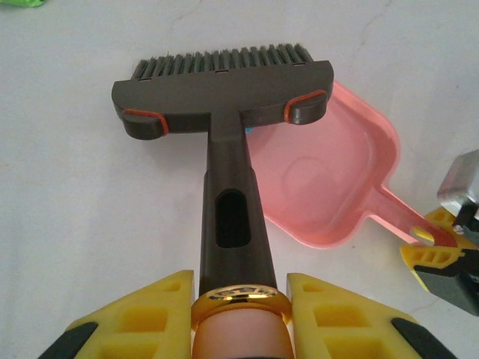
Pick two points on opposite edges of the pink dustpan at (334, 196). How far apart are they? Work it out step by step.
Real size ~ 13.2 cm
Edge pixels: (279, 227), (397, 163)
Size in pixels = sqrt((397 - 279)**2 + (227 - 163)**2) = 134 px
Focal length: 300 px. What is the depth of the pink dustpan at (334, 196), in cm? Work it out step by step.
Depth = focal length * real size / size in pixels = 300 * 13.2 / 134 = 29.6 cm
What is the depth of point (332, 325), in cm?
6.9
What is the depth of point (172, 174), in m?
0.255
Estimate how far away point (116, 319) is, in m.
0.070
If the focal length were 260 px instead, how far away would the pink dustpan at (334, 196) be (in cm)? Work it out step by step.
Depth = focal length * real size / size in pixels = 260 * 13.2 / 134 = 25.6 cm
